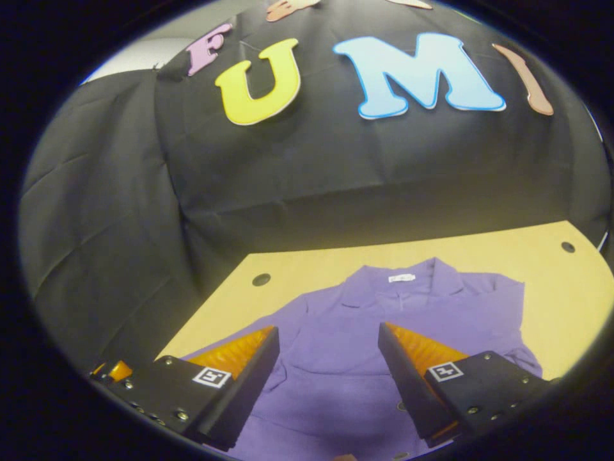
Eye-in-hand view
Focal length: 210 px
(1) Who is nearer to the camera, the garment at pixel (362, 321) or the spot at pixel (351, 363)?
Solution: spot at pixel (351, 363)
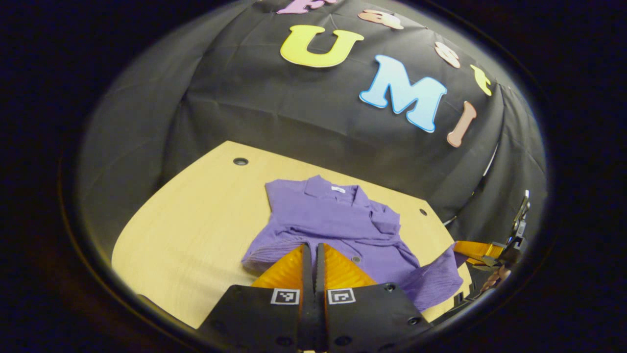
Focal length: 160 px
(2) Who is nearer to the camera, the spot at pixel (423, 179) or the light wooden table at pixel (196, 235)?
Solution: light wooden table at pixel (196, 235)
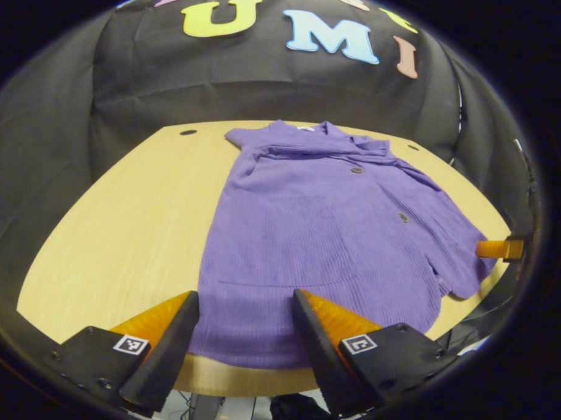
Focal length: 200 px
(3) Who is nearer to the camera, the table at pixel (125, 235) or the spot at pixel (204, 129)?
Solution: table at pixel (125, 235)
